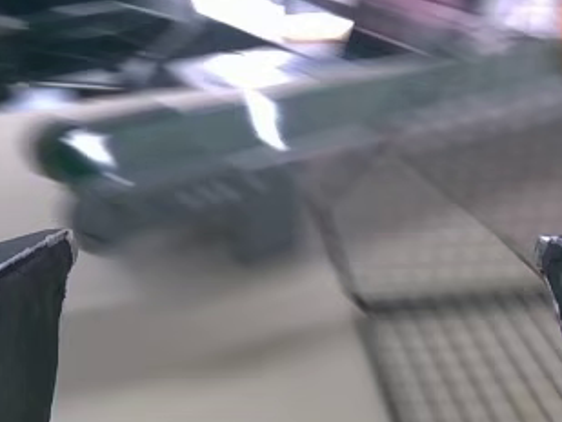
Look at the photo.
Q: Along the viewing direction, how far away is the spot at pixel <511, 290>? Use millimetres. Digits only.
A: 400
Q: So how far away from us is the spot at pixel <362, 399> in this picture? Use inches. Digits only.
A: 13.1
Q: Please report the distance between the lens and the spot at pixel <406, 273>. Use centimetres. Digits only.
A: 41.0
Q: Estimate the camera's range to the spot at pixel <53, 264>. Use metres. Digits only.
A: 0.095
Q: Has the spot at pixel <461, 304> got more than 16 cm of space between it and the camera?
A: Yes
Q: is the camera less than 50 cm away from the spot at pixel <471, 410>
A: Yes
